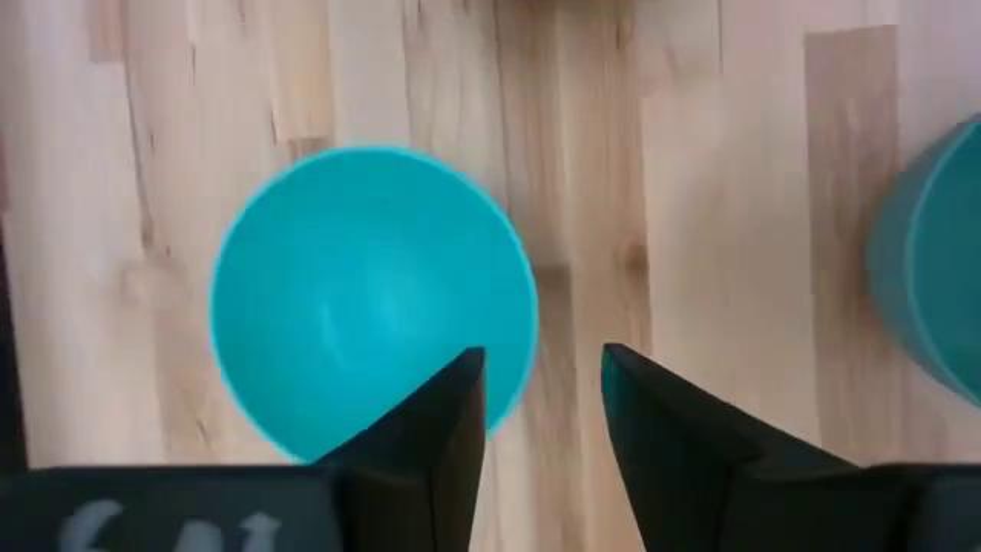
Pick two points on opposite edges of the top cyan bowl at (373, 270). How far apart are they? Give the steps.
True size ≈ 14.6 cm
Edges: (211, 324), (528, 270)
Size in pixels = sqrt((528 - 211)^2 + (324 - 270)^2) = 322 px
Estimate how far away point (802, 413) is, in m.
0.27
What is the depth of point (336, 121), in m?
0.29
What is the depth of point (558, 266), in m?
0.28
